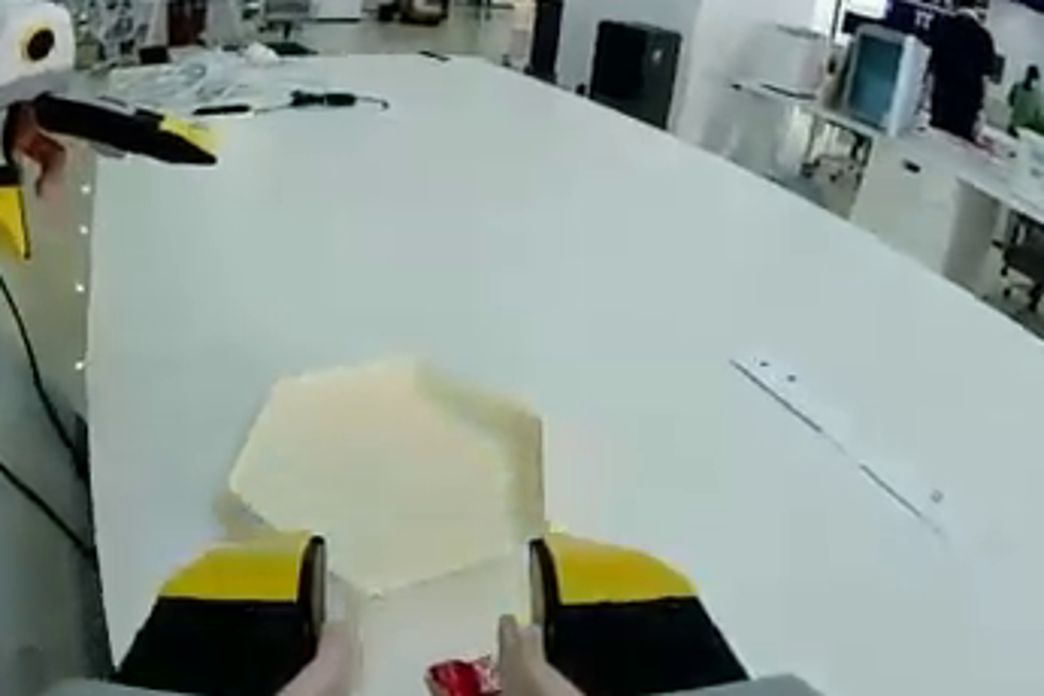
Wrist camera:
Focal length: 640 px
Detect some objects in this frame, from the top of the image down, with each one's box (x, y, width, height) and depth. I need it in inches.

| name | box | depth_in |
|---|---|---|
| black speaker | [590, 21, 91, 106] | 109.3 |
| white cabinet | [850, 139, 112, 133] | 73.3 |
| cream hexagonal tray | [230, 360, 315, 236] | 16.8 |

